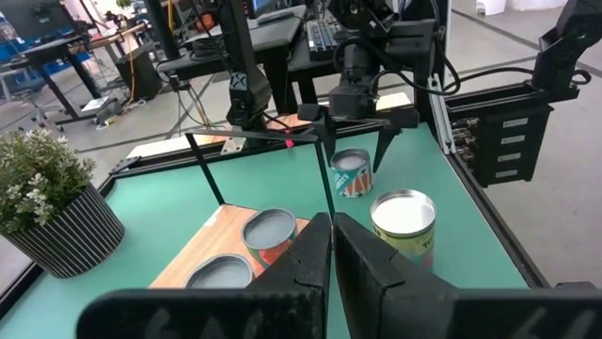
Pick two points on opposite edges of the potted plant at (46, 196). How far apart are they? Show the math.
Physical span ≈ 23.6 cm
Opposite edges: (16, 132), (81, 272)
Span in the image = √((81 - 16)² + (272 - 132)²) = 154 px
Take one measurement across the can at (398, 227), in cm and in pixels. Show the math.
Physical span ≈ 5.9 cm
Opposite edges: (373, 226), (433, 230)
Span in the image = √((433 - 373)² + (230 - 226)²) = 60 px
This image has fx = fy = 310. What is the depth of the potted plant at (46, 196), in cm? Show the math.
Distance = focal length · physical span / span in the image = 310 · 23.6 / 154 = 47.5 cm
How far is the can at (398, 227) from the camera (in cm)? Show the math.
Distance = focal length · physical span / span in the image = 310 · 5.9 / 60 = 30.5 cm
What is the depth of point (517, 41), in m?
3.02
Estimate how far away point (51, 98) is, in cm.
442.9
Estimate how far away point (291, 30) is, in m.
0.99
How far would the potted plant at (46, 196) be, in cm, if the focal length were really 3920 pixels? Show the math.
Distance = focal length · physical span / span in the image = 3920 · 23.6 / 154 = 600.7 cm
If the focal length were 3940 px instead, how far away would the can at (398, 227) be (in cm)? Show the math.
Distance = focal length · physical span / span in the image = 3940 · 5.9 / 60 = 387.4 cm
